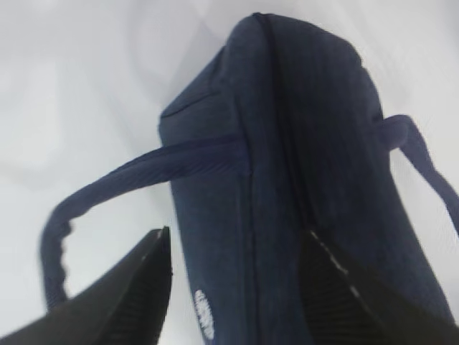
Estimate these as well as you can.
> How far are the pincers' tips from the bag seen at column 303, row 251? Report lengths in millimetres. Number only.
23
